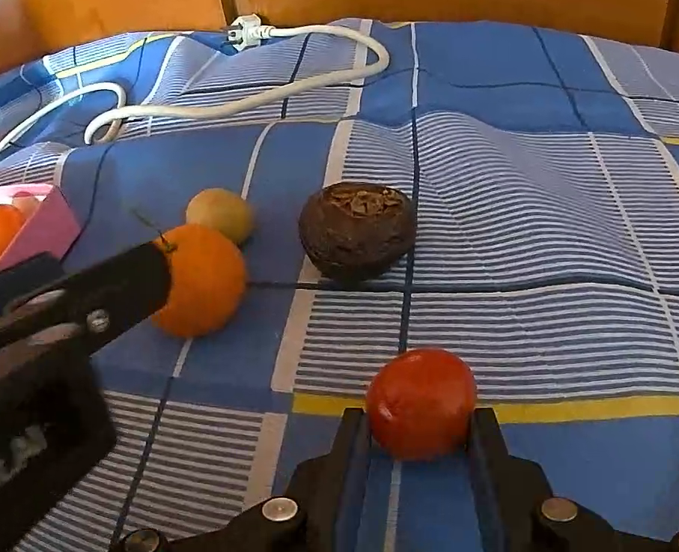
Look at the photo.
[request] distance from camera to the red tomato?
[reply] 10.8 cm
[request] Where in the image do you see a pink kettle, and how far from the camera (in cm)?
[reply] I can't tell, because I don't see any pink kettle.
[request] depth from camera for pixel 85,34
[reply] 37.4 cm
